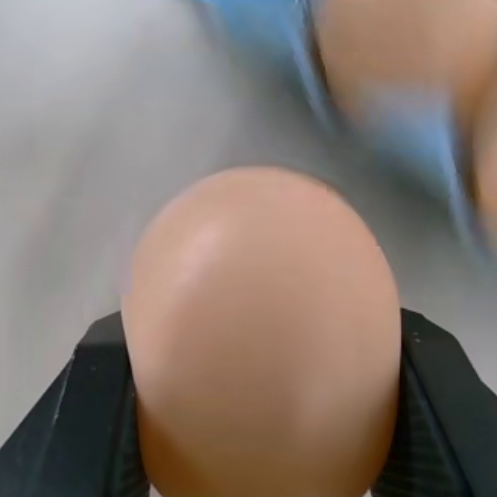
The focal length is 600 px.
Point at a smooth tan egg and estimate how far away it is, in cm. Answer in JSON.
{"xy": [262, 315], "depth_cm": 6.5}
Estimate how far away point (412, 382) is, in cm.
6.9
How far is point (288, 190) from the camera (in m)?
0.07
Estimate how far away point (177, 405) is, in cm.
6.8
